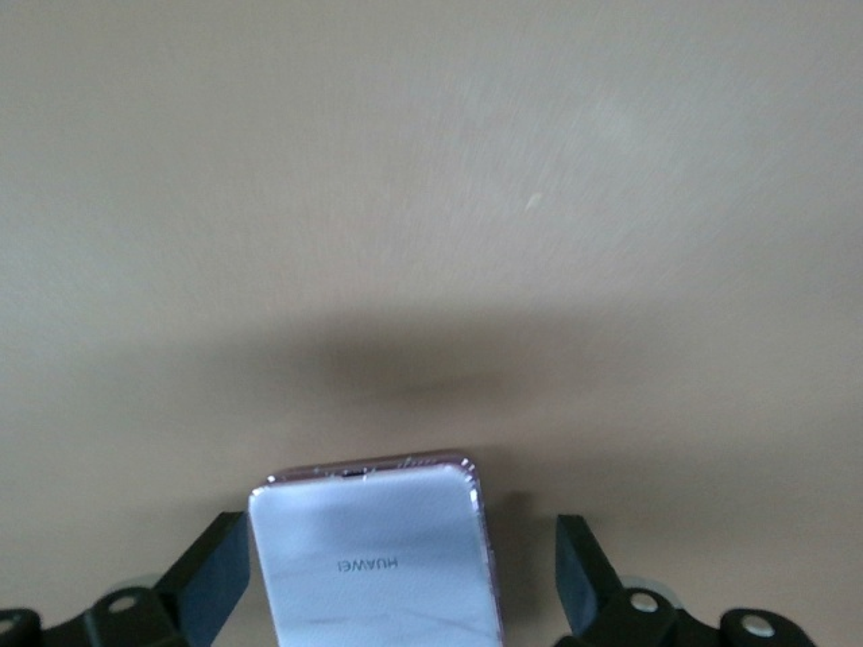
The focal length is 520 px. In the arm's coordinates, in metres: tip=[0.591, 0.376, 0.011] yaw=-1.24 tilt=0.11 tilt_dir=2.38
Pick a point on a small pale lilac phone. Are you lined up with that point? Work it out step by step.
Small pale lilac phone: pixel (371, 558)
Going straight down, the gripper lands at: (402, 526)
Offset right in the picture ≈ -0.010 m
Offset up in the picture ≈ -0.009 m
Picture right, in the arm's axes = (cos(yaw), sin(yaw)) = (cos(-1.24), sin(-1.24)) = (0.325, -0.946)
Picture up, in the arm's axes = (-sin(yaw), cos(yaw)) = (0.946, 0.325)
Move = offset right × picture right + offset up × picture up = -0.010 × (0.325, -0.946) + (-0.009) × (0.946, 0.325) = (-0.012, 0.007) m
New position = tip + move = (0.591, 0.376) + (-0.012, 0.007) = (0.579, 0.383) m
Length of the move = √((-0.012)² + 0.007²) = 0.014 m
Lined up (within 0.02 m)? 0.014 < 0.02, so yes
